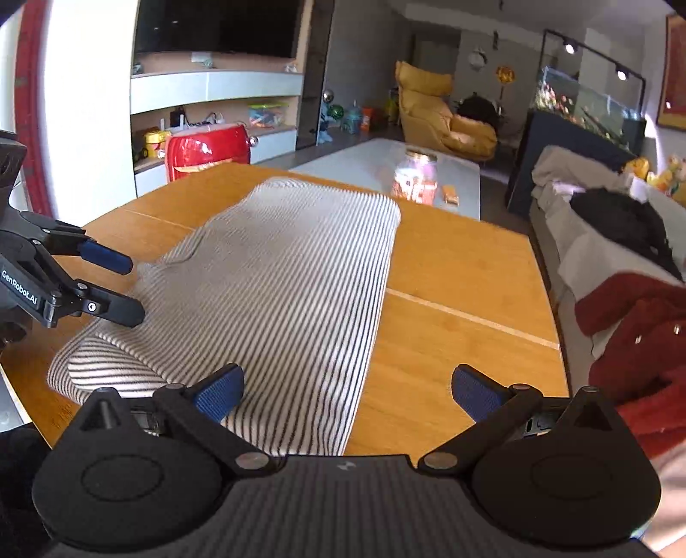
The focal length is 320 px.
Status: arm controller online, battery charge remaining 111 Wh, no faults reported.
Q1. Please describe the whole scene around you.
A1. In front of me is a wooden table with a striped cloth on it, and a second black gripper reaches in from the left. Behind the table is a living room with a tan armchair, a low light-coloured table and a television above white shelving. On the right, a sofa is covered with blankets and clothes, including something dark red.

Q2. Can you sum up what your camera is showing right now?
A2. A piece of striped cloth lies on a wooden table in a living room, with one gripper in the foreground and another at the left.

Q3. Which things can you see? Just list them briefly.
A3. I can see striped cloth, a wooden table, two grippers, an armchair, a sofa, a television, a red case and a jar.

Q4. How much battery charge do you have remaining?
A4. 111 Wh remaining.

Q5. Which sits further from the lens, the table at column 450, row 266 or pixel column 464, row 35? Return JSON.
A5. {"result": "pixel column 464, row 35"}

